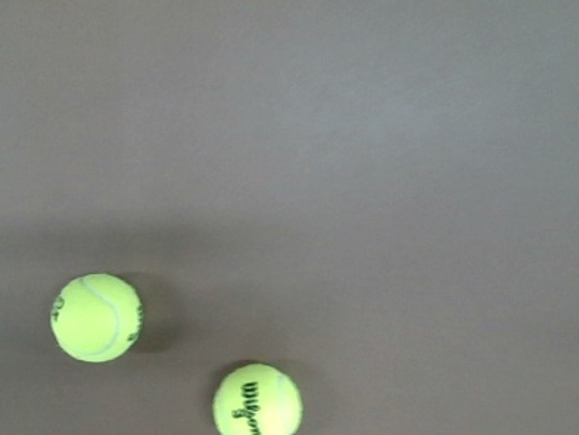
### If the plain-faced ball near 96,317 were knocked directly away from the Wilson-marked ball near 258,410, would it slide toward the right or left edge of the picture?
left

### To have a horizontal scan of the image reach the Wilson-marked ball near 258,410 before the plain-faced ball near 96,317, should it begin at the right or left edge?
right

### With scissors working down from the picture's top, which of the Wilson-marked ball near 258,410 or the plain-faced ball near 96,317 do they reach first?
the plain-faced ball

